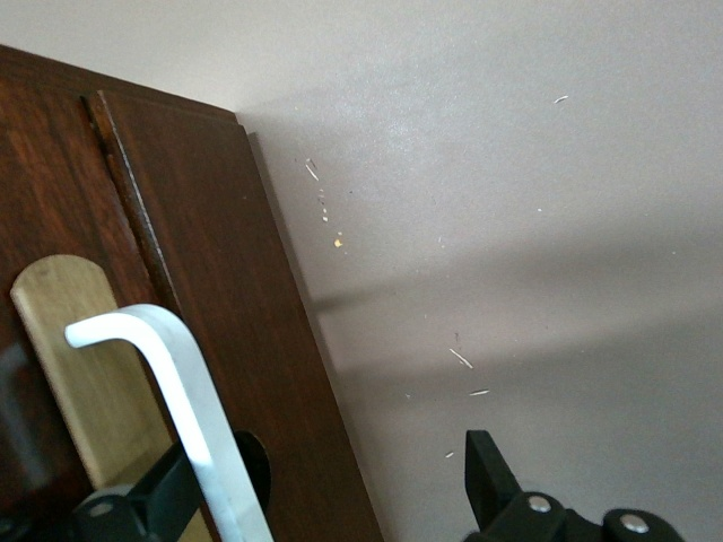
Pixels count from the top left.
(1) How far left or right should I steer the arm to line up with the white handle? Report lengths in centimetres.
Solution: left: 4.8
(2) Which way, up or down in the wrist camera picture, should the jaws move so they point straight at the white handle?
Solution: up
